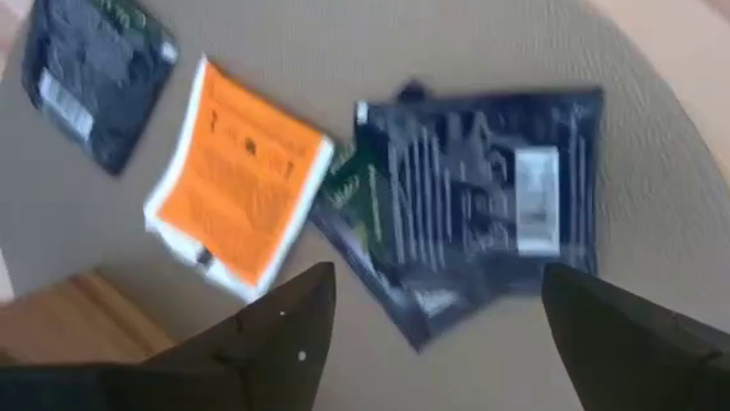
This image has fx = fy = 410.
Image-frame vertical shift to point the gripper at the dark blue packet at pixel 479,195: Up.
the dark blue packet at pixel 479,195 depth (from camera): 13cm.
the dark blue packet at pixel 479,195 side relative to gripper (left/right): Right.
